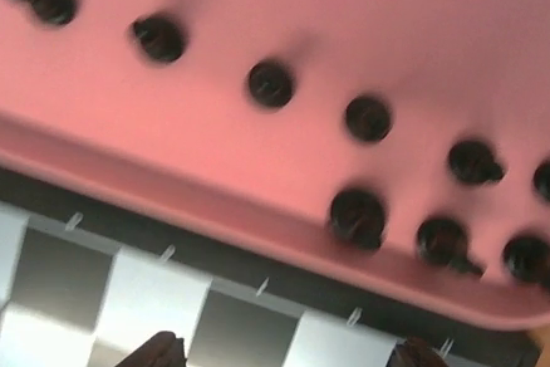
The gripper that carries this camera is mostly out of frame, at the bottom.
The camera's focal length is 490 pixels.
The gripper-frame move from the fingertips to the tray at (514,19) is 69 mm to the right, 53 mm up and 91 mm forward.
